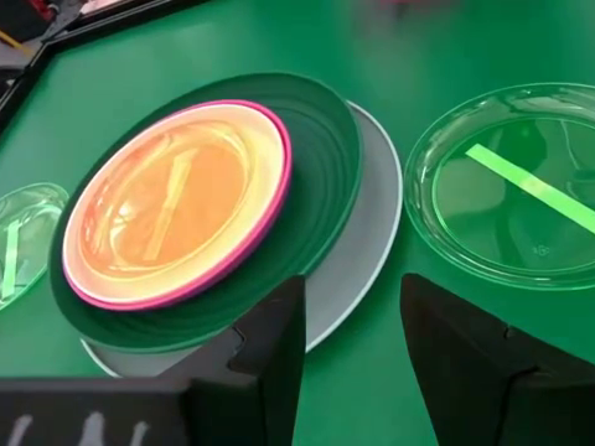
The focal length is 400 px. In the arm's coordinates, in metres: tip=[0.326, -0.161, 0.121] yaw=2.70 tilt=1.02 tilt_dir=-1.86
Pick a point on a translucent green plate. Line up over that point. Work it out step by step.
Translucent green plate: pixel (554, 171)
Spot straight below the gripper: (394, 405)
Offset right in the picture: about 0.115 m
Offset up in the picture: about 0.127 m
Picture right, in the arm's axes = (cos(yaw), sin(yaw)) = (cos(2.70), sin(2.70)) = (-0.904, 0.427)
Picture up, in the arm's axes = (-sin(yaw), cos(yaw)) = (-0.427, -0.904)
Move = offset right * picture right + offset up * picture up = 0.115 * (-0.904, 0.427) + 0.127 * (-0.427, -0.904) = (-0.158, -0.066) m
Goal = tip + move = (0.326, -0.161) + (-0.158, -0.066) = (0.168, -0.227) m
Distance to move = sqrt((-0.158)^2 + (-0.066)^2) = 0.171 m
Lined up already (within 0.02 m)? 0.171 >= 0.02, so no
